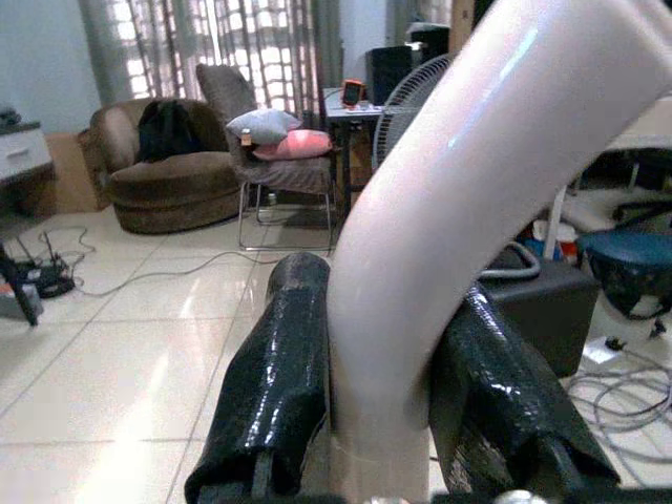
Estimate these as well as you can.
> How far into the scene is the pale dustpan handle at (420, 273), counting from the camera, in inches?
2.5 inches
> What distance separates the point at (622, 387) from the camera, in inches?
41.1 inches
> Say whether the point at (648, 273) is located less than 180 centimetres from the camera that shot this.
Yes
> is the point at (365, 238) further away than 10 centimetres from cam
No
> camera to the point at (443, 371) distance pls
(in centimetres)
6.6 centimetres
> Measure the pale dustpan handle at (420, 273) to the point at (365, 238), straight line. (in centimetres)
1.0 centimetres
